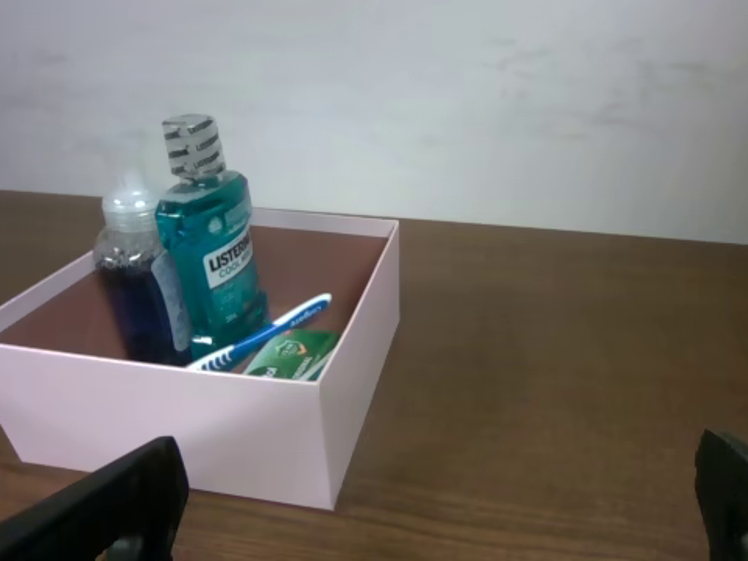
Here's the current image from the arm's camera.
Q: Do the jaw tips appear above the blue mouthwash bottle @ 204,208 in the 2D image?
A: No.
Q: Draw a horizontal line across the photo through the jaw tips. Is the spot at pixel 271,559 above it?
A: No.
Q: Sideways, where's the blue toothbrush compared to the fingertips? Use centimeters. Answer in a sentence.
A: The side-to-side move that centers the gripper on the blue toothbrush is 14.5 cm left.
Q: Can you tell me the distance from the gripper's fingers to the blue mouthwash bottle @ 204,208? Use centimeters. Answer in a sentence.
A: From the fingertips, the distance to the blue mouthwash bottle @ 204,208 comes to 28.0 cm.
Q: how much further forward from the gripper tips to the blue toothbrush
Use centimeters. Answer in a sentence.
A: The approach-axis offset between the TCP and the blue toothbrush is 22.4 cm.
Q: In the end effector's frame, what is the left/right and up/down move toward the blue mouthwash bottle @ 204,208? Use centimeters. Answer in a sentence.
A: To line the gripper up with the blue mouthwash bottle @ 204,208 in its own frame, it should move 14.4 cm left and 2.2 cm down.
